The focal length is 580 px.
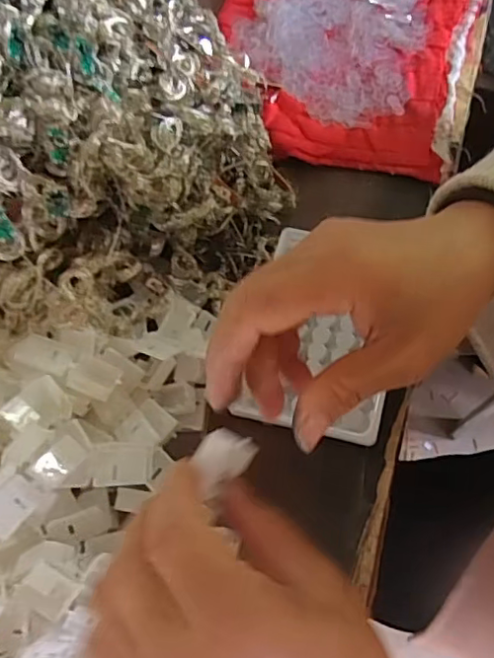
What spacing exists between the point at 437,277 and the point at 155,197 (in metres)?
0.199

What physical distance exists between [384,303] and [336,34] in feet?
1.130

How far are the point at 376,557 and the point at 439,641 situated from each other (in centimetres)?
19.2

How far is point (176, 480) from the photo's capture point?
233 millimetres

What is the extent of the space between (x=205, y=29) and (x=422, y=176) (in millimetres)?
227

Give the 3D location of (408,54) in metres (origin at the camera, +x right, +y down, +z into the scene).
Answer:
(0.136, -0.228, 0.450)

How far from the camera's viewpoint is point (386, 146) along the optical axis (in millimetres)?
425

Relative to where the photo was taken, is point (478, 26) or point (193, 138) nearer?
point (193, 138)

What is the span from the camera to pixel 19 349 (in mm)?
356

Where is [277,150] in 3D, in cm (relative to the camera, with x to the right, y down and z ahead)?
(2.6, -13.5, 42.9)

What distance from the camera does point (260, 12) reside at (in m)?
0.489

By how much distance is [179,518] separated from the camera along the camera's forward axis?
0.210 metres

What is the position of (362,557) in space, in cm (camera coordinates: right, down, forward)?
(7.0, 13.1, 33.5)

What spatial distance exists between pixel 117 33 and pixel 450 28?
0.274 metres

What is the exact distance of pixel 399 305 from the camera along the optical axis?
224mm

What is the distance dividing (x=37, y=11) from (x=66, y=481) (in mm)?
269

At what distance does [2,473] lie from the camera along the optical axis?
330 mm

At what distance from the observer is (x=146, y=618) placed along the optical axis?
0.662 ft

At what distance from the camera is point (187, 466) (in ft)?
0.810
